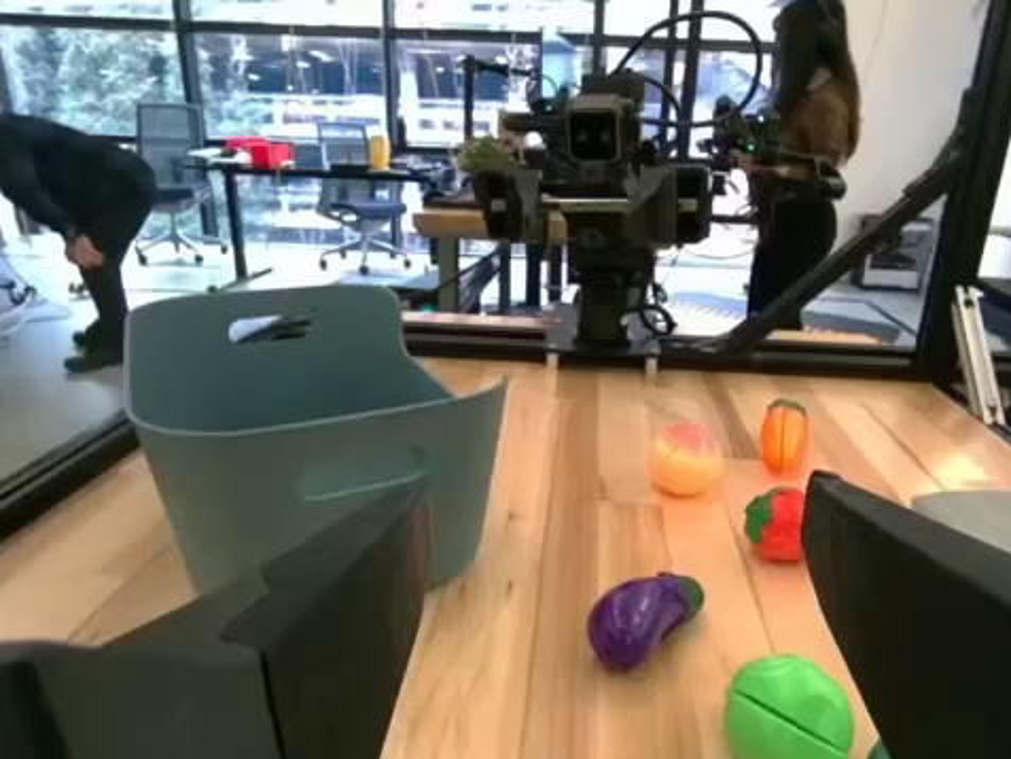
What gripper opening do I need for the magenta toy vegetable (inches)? Measured across, the magenta toy vegetable comes to 1.2 inches.
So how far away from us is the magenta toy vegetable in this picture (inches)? Judging by eye, the magenta toy vegetable is 13.2 inches from the camera.
